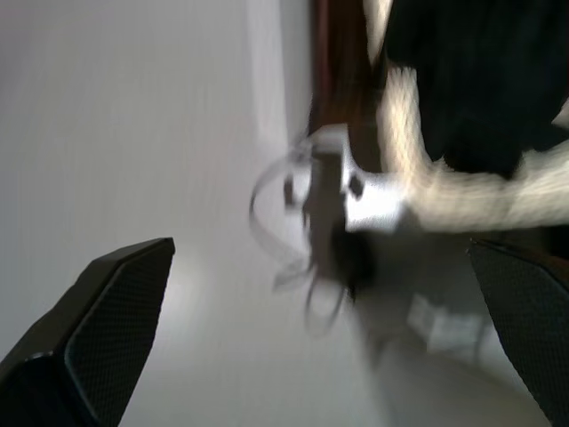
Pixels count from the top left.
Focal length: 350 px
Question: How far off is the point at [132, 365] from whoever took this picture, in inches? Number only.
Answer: 3.4

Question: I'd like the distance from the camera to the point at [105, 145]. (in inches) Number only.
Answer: 22.2

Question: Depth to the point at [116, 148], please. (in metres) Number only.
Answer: 0.563

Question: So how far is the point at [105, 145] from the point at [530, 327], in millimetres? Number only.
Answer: 611

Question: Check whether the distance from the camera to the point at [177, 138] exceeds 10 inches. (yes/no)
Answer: Yes.

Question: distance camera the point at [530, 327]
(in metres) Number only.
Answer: 0.089

